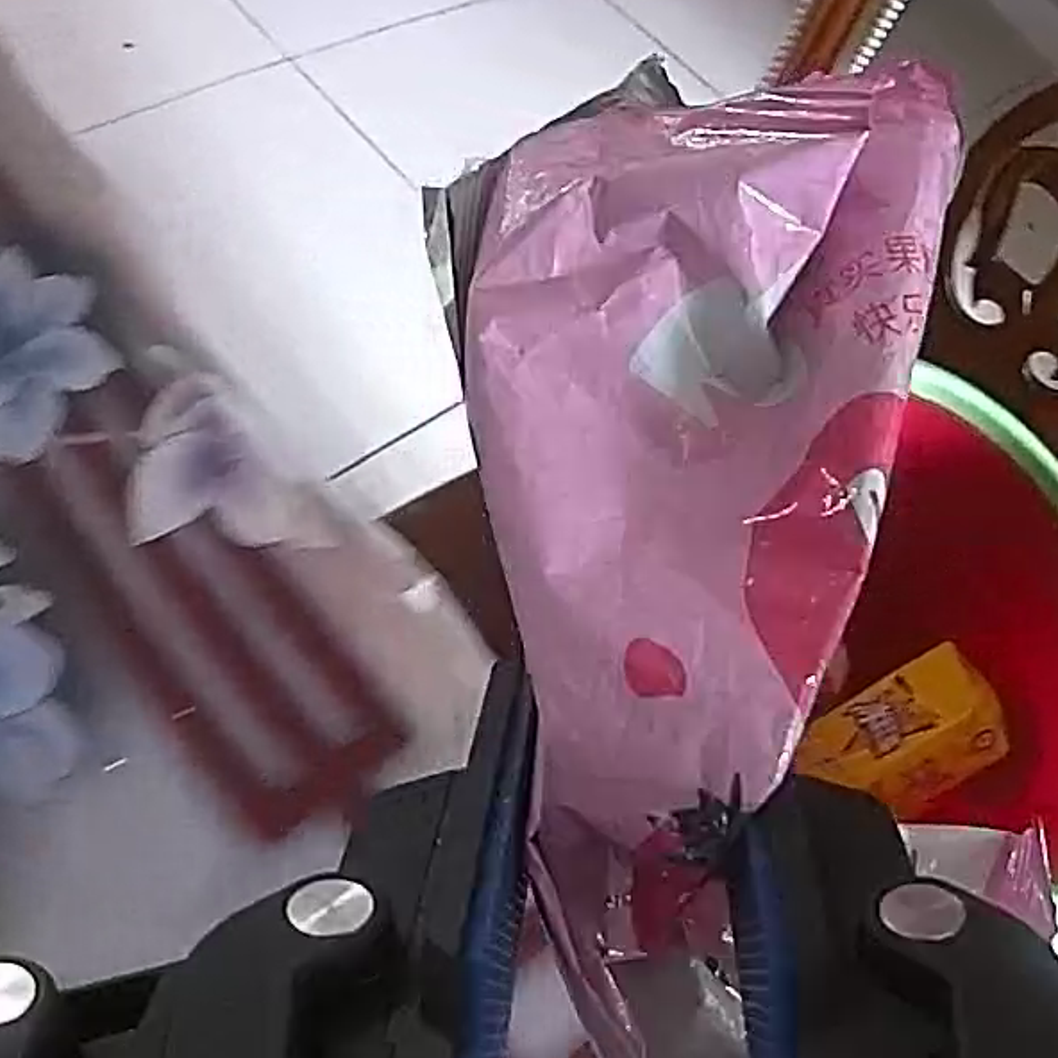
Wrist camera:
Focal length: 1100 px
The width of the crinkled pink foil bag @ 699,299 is 0.039 metres.
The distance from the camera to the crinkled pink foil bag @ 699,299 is 0.102 metres.
